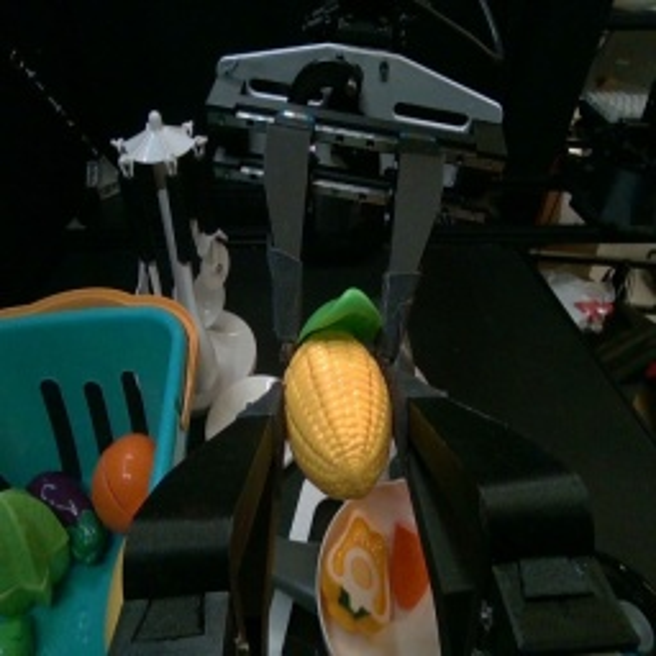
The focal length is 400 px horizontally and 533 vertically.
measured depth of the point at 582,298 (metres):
0.842
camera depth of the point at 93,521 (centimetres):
33.7
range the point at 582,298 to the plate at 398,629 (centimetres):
78.1
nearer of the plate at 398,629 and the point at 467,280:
plate at 398,629
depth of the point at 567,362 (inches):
20.8
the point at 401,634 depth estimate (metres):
0.265
